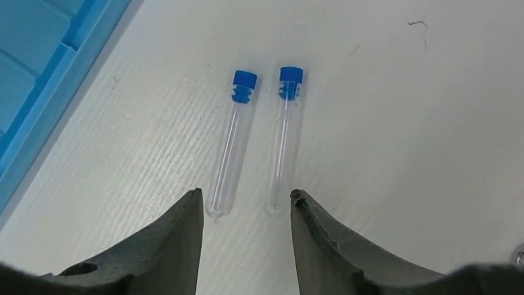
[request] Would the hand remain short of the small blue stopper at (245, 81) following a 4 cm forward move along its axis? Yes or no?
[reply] Yes
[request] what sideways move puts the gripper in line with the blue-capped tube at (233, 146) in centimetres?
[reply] 0.8 cm left
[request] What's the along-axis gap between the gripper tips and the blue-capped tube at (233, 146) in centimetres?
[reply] Approx. 6.1 cm
